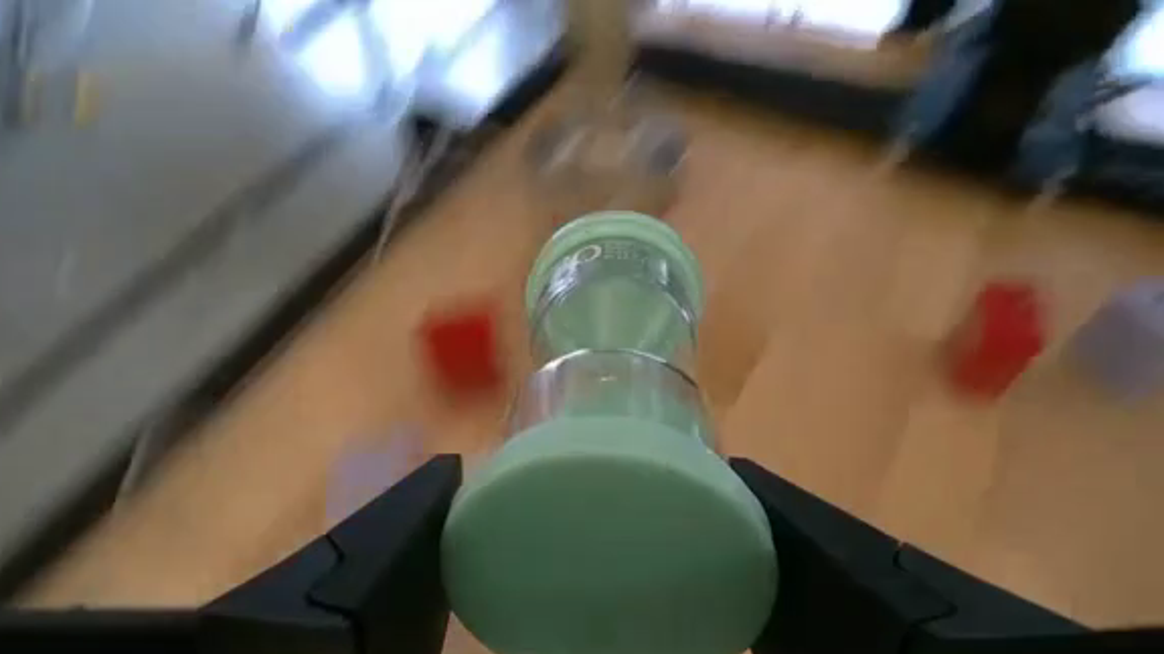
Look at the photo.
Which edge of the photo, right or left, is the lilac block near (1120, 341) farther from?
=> left
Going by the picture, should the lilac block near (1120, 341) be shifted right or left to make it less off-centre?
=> left
